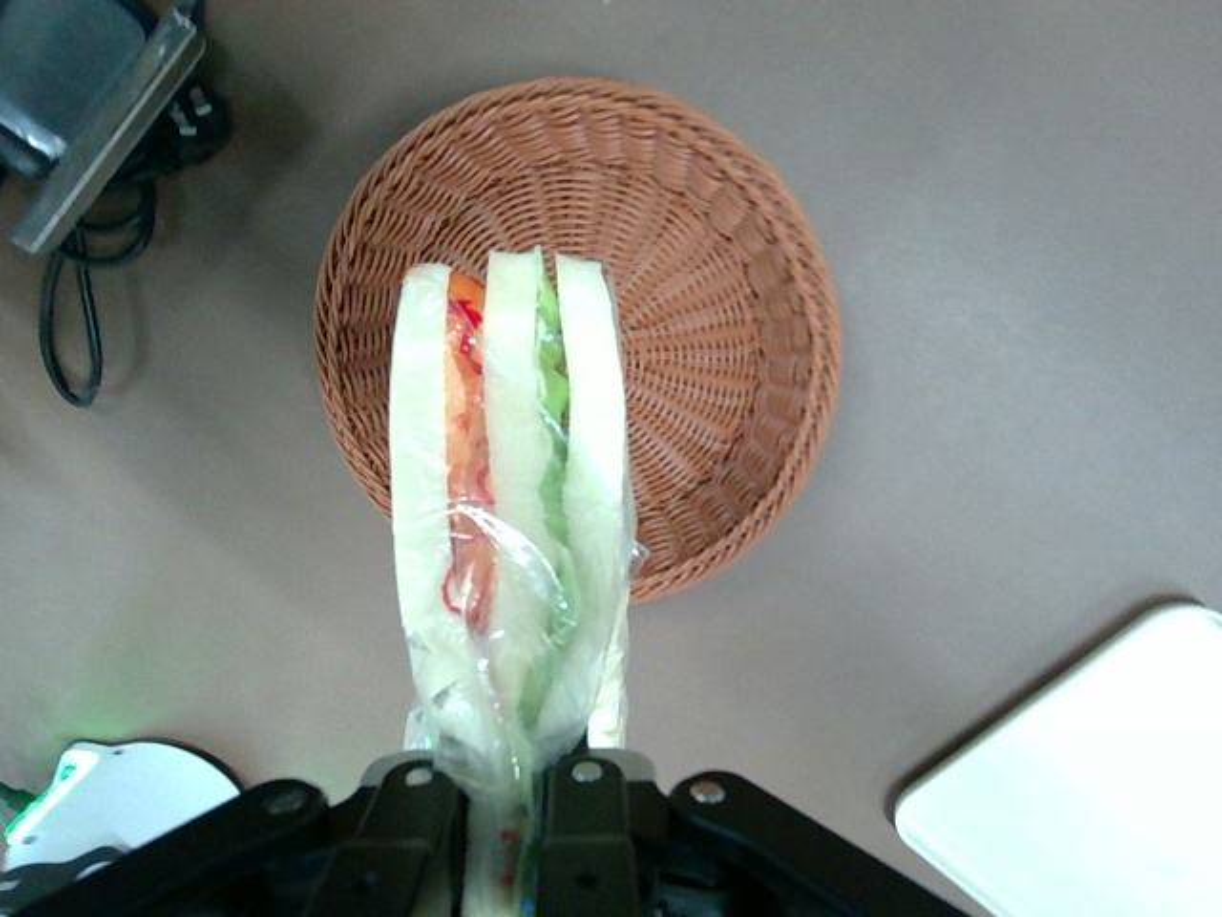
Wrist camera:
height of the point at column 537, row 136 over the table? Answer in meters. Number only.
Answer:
0.034
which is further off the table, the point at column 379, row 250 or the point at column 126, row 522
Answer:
point at column 379, row 250
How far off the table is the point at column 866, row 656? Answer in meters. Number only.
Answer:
0.000
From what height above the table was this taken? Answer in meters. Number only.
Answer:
0.454
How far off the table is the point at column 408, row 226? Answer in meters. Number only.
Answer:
0.030
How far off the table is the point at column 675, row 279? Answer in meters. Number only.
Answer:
0.015
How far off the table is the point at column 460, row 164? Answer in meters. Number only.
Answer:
0.035
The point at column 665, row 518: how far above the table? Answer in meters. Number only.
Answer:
0.019
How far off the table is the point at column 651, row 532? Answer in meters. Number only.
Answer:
0.023
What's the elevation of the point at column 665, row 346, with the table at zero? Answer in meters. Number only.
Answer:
0.017
